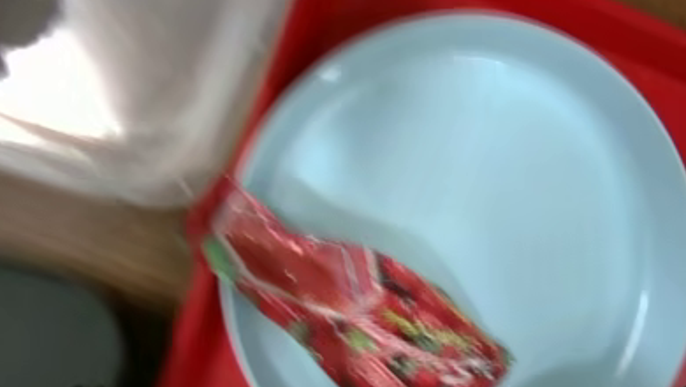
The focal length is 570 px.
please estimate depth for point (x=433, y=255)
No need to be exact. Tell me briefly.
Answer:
Point (x=433, y=255) lies at roughly 22 cm from the camera.
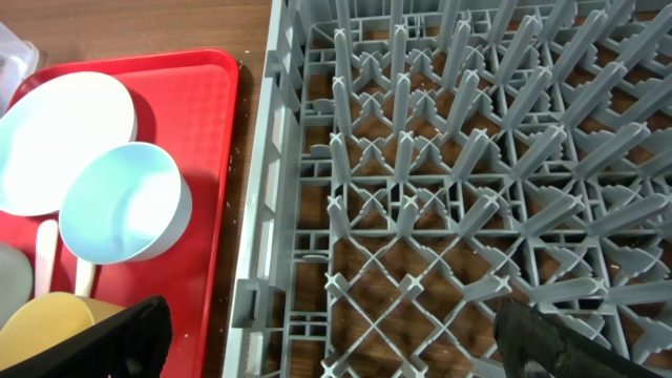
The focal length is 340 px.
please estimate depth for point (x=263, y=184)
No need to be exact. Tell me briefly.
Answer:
Point (x=263, y=184) lies at roughly 25 cm from the camera.
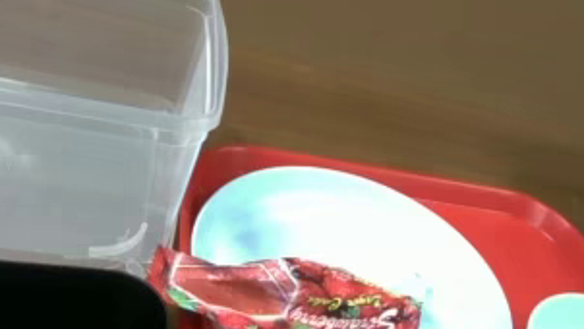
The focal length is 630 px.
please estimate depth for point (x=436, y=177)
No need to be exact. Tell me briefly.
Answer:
Point (x=436, y=177) lies at roughly 47 cm from the camera.
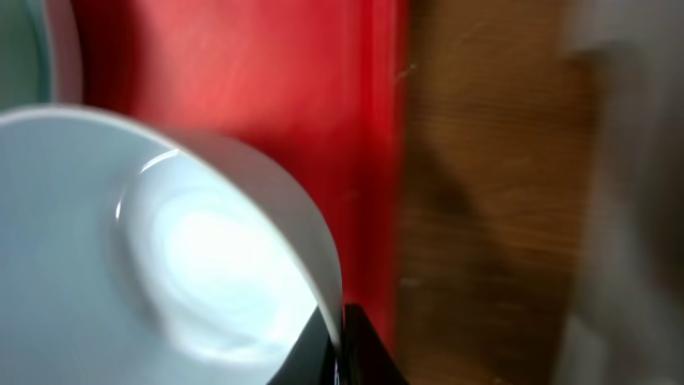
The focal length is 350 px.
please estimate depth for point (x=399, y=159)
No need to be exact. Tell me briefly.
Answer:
Point (x=399, y=159) lies at roughly 13 cm from the camera.
